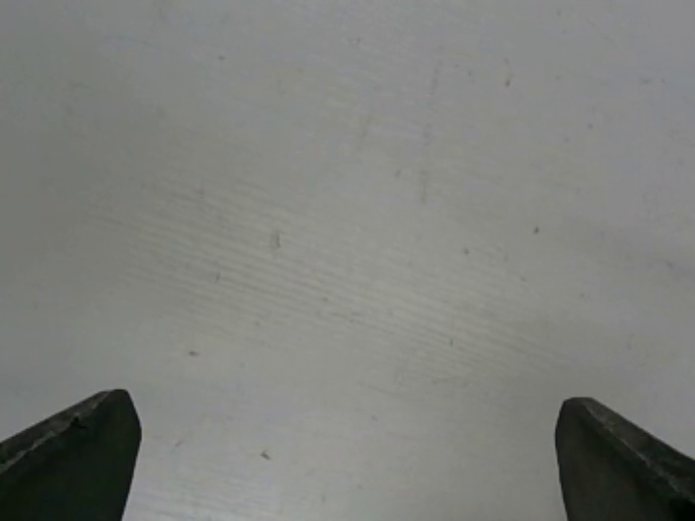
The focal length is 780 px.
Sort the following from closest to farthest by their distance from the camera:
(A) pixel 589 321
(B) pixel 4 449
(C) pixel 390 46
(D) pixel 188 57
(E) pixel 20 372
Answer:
(B) pixel 4 449
(E) pixel 20 372
(D) pixel 188 57
(C) pixel 390 46
(A) pixel 589 321

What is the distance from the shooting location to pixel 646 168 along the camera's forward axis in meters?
0.35

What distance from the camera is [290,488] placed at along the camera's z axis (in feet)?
0.95

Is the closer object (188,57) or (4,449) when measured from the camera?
(4,449)

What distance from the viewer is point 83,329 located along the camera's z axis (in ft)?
0.89

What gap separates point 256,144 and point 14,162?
84 millimetres

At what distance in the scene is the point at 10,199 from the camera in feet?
0.88

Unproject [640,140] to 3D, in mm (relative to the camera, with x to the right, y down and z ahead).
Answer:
(132, -54, 348)

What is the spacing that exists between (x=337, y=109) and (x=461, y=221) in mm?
67

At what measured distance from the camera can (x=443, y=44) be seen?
320mm

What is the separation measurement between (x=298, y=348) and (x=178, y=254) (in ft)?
0.19

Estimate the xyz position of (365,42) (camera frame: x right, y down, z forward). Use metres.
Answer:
(0.007, -0.085, 0.309)

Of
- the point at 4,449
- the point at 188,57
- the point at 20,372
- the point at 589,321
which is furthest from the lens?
the point at 589,321

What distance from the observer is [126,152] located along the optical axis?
0.916ft

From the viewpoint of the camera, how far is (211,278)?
286mm

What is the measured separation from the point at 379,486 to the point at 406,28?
0.600ft

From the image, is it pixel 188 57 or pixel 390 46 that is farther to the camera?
pixel 390 46

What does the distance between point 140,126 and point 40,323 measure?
0.254ft

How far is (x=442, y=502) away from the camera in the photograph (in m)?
0.31

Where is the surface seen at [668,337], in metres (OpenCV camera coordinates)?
(0.147, 0.035, 0.348)

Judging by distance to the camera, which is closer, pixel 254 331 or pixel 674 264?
pixel 254 331

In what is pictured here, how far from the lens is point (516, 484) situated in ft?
1.05
